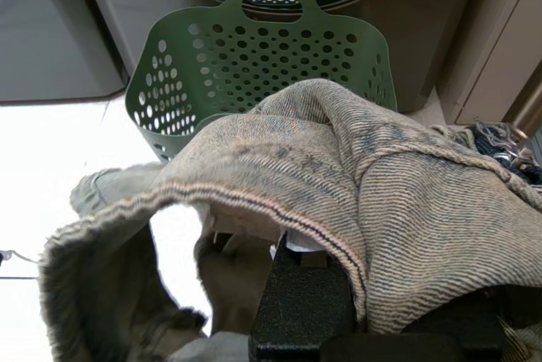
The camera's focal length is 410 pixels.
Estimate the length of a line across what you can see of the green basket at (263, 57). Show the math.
Physical span ≈ 39.1 cm
Opposite edges: (128, 87), (379, 32)
Span in pixels = √((379 − 128)² + (87 − 32)²) = 257 px
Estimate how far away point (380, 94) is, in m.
0.656
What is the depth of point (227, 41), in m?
0.707
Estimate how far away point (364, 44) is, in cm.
68.6
